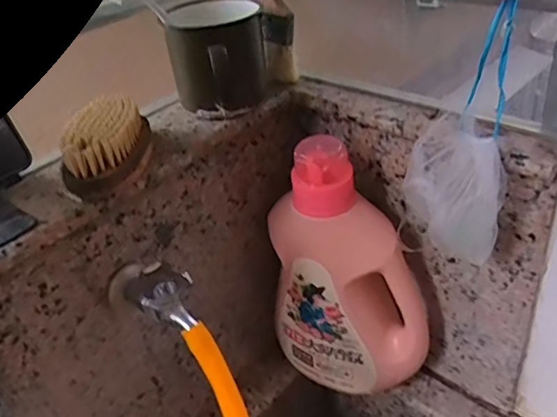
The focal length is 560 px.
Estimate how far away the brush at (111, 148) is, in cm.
46.8
